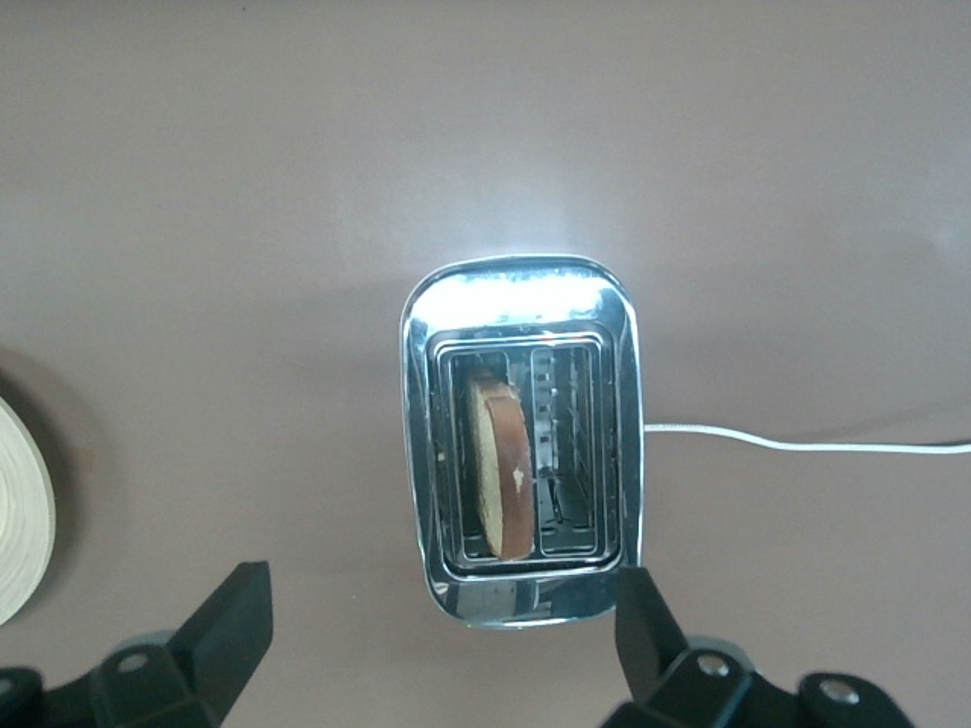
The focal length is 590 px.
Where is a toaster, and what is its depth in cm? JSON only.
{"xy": [589, 593], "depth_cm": 39.6}
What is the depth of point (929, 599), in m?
0.592
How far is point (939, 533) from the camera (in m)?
0.581
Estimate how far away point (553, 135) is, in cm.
52.6
